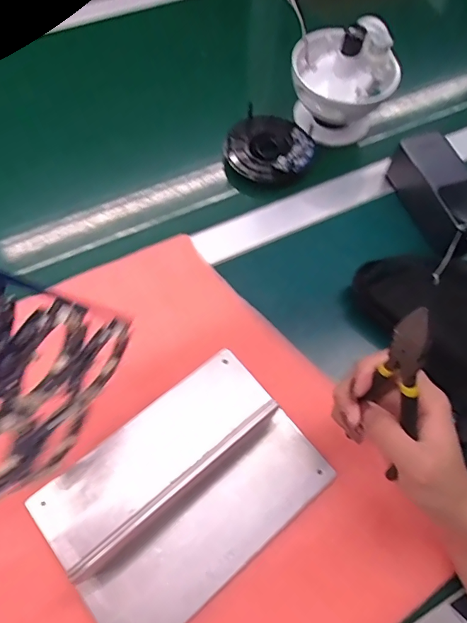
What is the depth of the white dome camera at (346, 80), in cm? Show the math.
Edges: (358, 18), (358, 141)
Actual size ~ 14.3 cm
Size in pixels = 141 - 18 = 123 px
Focal length ~ 430 px
Depth = focal length * actual size / size in pixels = 430 * 14.3 / 123 = 50.0 cm
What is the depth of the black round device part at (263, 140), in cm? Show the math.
Edges: (229, 130), (306, 169)
Actual size ~ 10.4 cm
Size in pixels = sqrt((306 - 229)**2 + (169 - 130)**2) = 86 px
Depth = focal length * actual size / size in pixels = 430 * 10.4 / 86 = 52.0 cm
